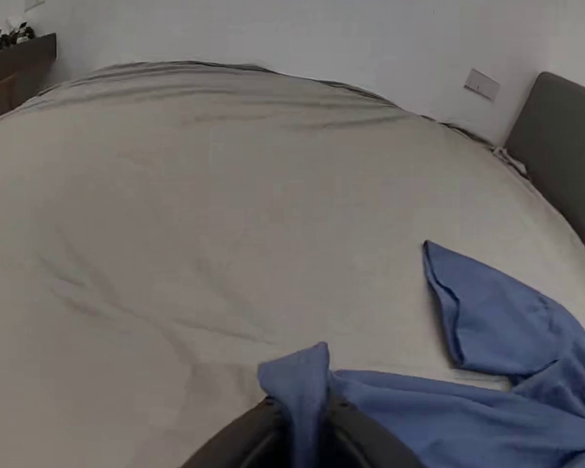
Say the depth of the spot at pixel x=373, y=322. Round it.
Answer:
Close to 9 inches.
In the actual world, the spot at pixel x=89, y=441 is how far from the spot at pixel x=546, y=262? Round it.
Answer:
It comes to 27 inches.
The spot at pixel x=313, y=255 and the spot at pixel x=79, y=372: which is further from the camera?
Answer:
The spot at pixel x=313, y=255 lies farther out.
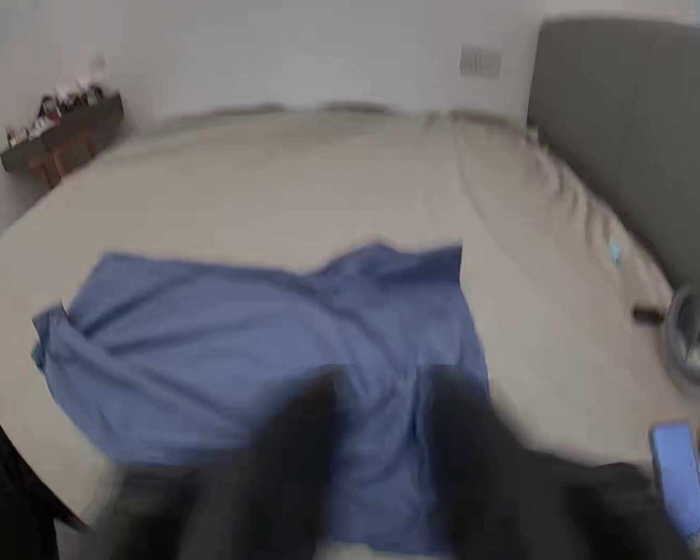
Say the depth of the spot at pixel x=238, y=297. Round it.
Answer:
Close to 17 inches.
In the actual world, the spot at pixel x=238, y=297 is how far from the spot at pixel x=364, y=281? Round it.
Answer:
It comes to 7 inches.
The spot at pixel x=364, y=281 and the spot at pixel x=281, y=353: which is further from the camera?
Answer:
The spot at pixel x=364, y=281 lies farther out.
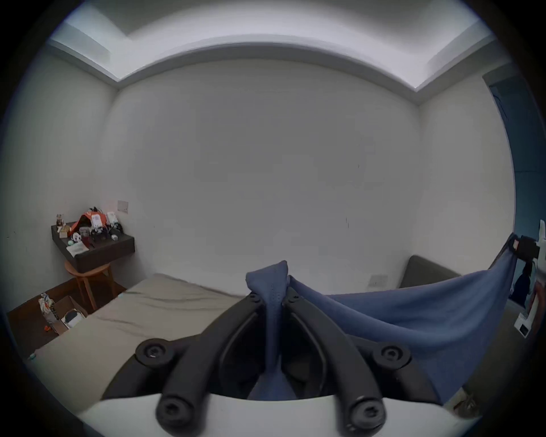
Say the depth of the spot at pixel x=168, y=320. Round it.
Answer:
Close to 25 inches.
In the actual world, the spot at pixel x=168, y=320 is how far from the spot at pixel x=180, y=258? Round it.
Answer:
It comes to 20 inches.
